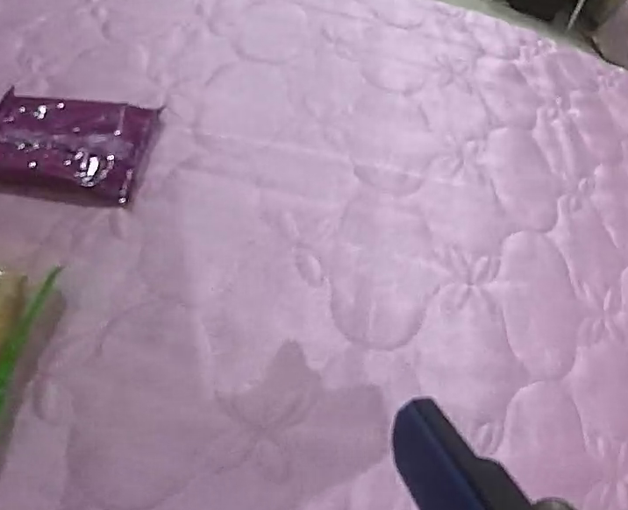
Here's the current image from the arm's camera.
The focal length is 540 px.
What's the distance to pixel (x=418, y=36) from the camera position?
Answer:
303 millimetres
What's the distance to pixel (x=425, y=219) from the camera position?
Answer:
218 millimetres
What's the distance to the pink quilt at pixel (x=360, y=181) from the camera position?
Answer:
222 millimetres
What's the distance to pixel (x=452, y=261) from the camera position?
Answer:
209 millimetres
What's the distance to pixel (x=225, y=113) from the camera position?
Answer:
228 millimetres
